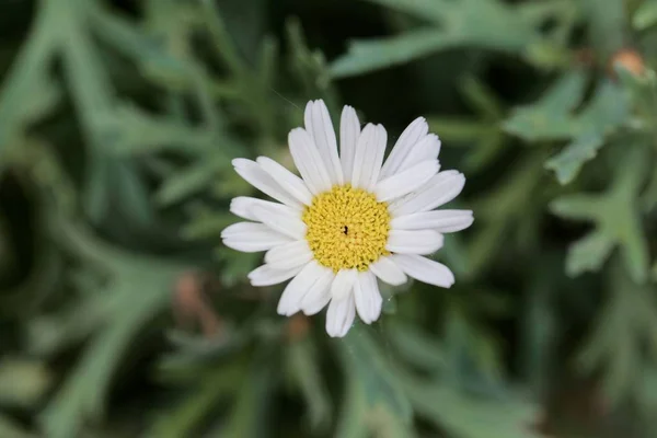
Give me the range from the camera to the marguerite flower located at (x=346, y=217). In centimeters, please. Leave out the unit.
19.8
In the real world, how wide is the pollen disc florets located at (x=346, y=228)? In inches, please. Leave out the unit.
0.5
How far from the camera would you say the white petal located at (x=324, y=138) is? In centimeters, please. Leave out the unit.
19.4
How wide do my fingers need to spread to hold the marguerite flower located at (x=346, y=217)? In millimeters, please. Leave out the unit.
38
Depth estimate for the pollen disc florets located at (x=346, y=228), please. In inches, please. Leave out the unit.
7.7
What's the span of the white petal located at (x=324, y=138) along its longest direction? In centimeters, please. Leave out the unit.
1.4
